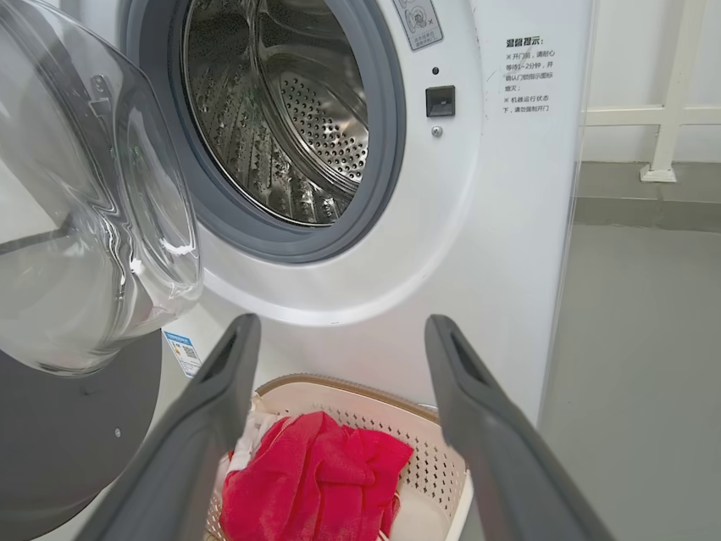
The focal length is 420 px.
<question>Measure how far the red jersey at (313, 481) and the white railing at (677, 115) are from each other.</question>
<answer>I'd say 1.168 m.</answer>
<question>How far is the white railing at (677, 115) from me, looking through this camera?</question>
<answer>1.043 m.</answer>
<question>Report the depth value at the red jersey at (313, 481).</question>
<answer>Estimated at 0.429 m.</answer>
